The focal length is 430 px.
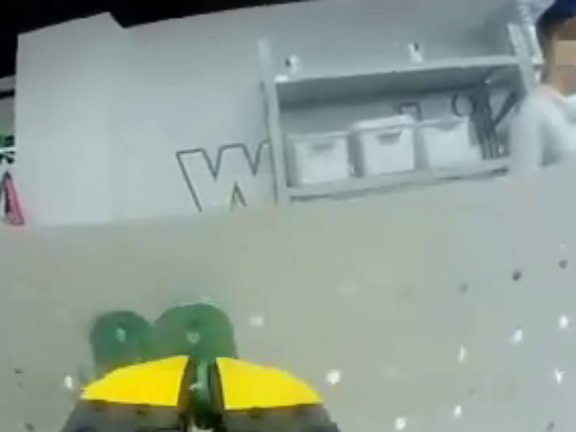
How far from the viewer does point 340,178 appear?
6.732ft

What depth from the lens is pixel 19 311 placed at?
145 mm

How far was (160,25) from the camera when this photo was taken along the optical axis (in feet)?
8.53

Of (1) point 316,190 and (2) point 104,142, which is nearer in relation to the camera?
(1) point 316,190

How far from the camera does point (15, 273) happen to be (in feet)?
0.47

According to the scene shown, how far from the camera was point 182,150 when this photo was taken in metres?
2.58

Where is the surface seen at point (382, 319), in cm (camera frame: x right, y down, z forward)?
(3.5, 3.8, 15.0)

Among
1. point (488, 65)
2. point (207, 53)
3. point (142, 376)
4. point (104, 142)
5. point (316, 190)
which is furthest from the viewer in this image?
point (207, 53)

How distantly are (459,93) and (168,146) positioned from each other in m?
1.97

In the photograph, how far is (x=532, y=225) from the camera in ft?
0.50

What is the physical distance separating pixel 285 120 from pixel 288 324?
2.45 meters

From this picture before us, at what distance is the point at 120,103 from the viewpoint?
2.55 meters

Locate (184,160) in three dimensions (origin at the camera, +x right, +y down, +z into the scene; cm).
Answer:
(-63.6, -34.3, 258.0)

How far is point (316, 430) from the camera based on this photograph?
8.0 centimetres

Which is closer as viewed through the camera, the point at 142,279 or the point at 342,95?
the point at 142,279

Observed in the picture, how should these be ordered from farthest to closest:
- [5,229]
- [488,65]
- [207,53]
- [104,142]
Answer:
[207,53] → [104,142] → [488,65] → [5,229]

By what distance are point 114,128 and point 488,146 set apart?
2537mm

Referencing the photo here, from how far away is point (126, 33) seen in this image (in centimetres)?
257.9

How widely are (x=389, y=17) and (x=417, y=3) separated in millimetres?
282

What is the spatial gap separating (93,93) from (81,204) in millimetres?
736

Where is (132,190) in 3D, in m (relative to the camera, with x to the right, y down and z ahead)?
(-0.962, -0.148, 2.531)

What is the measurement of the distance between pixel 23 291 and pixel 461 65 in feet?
7.97

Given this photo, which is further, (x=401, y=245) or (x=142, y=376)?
(x=401, y=245)
